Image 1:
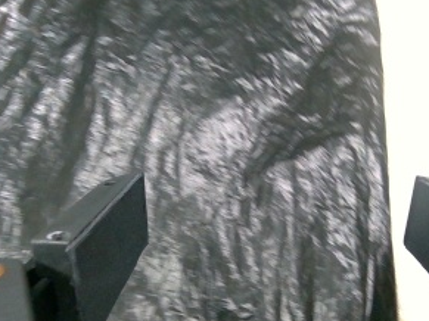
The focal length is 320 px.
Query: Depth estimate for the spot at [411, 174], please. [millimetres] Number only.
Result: 122
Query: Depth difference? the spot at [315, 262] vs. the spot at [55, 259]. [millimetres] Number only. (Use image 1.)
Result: 47
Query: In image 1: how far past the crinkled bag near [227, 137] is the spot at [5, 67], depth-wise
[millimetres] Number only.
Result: 38
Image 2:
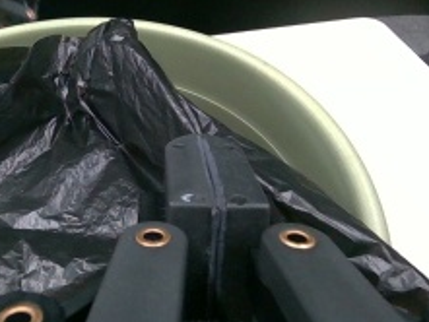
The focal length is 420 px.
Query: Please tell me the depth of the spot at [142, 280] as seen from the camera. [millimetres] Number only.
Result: 60
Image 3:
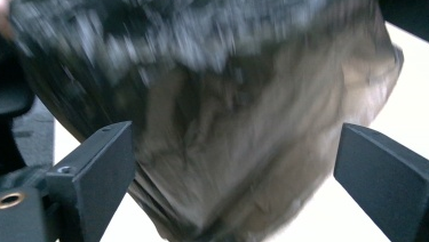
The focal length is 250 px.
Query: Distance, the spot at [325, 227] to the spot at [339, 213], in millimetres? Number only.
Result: 21
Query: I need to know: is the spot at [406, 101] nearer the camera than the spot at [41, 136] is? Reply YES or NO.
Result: YES.
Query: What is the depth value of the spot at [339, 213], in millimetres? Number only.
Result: 243
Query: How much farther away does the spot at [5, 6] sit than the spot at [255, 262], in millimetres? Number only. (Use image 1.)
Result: 98
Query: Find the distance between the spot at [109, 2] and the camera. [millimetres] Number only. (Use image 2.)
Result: 1105
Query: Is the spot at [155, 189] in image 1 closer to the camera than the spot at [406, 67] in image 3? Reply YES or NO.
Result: YES.
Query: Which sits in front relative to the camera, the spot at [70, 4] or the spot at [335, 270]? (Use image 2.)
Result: spot at [335, 270]
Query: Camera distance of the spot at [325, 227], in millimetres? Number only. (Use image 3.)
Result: 236
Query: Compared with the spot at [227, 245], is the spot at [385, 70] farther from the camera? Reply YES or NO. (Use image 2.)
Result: YES.
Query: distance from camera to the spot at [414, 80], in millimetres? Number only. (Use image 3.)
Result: 361
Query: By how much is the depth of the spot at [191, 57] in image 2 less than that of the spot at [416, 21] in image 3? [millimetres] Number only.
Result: 1079
